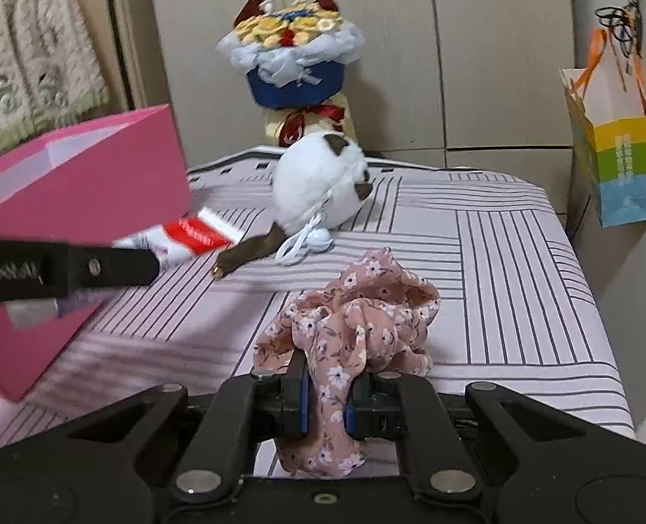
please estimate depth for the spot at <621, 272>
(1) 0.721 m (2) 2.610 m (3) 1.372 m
1
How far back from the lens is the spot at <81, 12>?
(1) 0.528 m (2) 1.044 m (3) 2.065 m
2
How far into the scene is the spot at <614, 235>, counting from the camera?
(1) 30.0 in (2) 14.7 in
1
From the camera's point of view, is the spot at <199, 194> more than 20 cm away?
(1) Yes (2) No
1
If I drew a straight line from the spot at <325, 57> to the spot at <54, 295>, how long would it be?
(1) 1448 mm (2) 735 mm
2
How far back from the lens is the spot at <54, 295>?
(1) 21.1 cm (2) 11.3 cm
2
